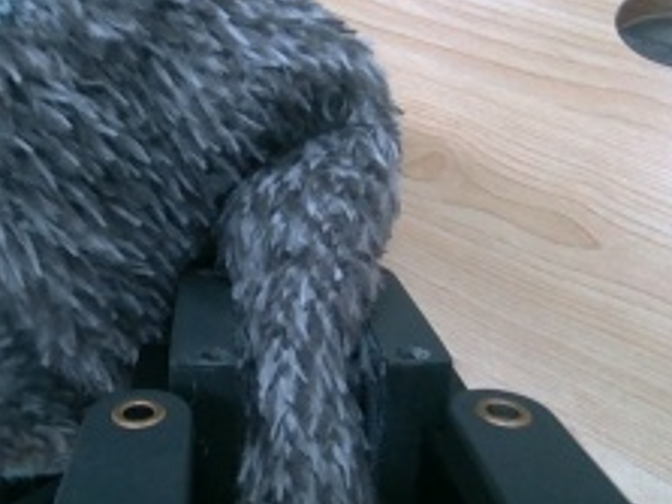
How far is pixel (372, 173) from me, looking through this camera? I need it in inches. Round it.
4
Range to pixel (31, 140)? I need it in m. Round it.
0.08
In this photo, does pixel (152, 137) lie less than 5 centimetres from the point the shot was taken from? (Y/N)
N
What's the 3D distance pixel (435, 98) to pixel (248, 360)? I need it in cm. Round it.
19
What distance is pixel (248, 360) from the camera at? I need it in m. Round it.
0.08
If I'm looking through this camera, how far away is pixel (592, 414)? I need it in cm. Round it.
18
